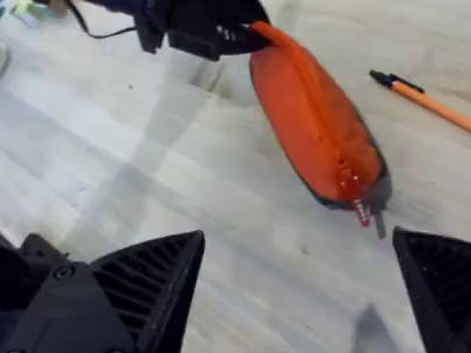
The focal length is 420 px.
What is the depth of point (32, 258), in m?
0.516
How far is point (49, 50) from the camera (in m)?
0.737
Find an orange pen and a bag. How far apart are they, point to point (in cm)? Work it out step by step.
Orange pen: at (402, 87), depth ~ 44.4 cm
Bag: at (326, 140), depth ~ 36.4 cm
Gap across the image ~ 10.9 cm
Depth gap = 44.4 - 36.4 = 8.0 cm
Total distance = sqrt(gap across the image**2 + depth gap**2) = sqrt(10.9**2 + 8.0**2) = 13.5 cm
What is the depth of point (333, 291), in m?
0.415
